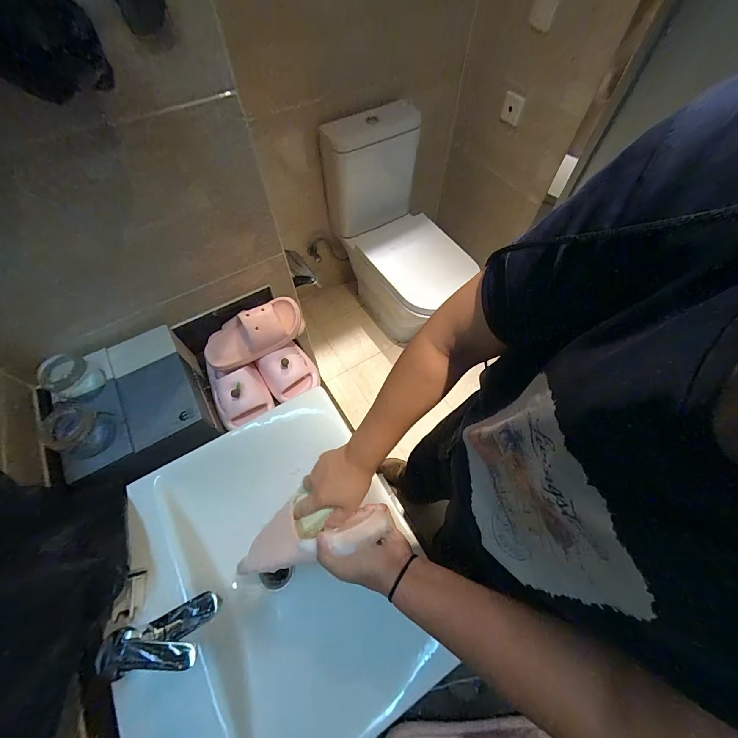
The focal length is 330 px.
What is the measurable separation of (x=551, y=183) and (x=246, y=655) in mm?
1527

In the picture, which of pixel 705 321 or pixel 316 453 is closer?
pixel 705 321

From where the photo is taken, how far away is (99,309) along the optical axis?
609mm

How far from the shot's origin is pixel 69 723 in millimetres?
403

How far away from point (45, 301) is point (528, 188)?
140.2 cm

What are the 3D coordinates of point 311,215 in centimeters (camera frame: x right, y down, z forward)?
(-23.3, -61.8, 131.7)

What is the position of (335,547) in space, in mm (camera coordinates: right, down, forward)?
(-42, 222, 406)

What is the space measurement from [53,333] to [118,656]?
0.53 meters

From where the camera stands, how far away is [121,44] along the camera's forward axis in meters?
0.39

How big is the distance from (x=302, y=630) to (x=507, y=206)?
1.42 m

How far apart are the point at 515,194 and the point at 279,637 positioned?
1.44 metres

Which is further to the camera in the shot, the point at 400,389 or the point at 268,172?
the point at 268,172

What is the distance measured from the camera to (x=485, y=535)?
14.17 inches

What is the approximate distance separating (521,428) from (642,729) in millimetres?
211

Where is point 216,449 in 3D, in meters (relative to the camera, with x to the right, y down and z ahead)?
(-0.268, 0.141, 0.576)

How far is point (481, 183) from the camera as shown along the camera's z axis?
1.17 m

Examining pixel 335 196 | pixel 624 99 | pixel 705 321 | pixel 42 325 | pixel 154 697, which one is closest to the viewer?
pixel 705 321

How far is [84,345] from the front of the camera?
627 mm

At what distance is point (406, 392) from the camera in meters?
0.41

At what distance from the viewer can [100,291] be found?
1.942ft

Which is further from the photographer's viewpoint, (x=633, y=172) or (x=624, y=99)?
(x=624, y=99)

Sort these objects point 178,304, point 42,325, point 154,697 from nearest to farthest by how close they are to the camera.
point 154,697, point 42,325, point 178,304

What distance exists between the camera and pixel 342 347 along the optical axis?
1.52 m
